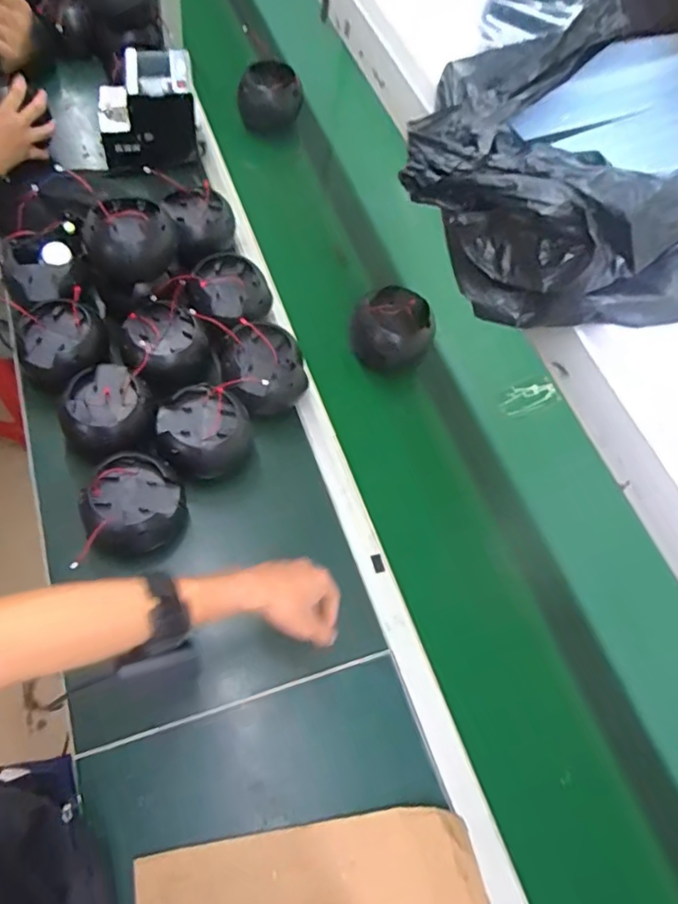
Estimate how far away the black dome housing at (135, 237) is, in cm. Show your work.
Edges: (82, 242), (177, 242)
Real span ≈ 14.4 cm
Span in the image = 177 - 82 = 95 px
Focal length ≈ 560 px
Depth = focal length * real span / span in the image = 560 * 14.4 / 95 = 84.9 cm
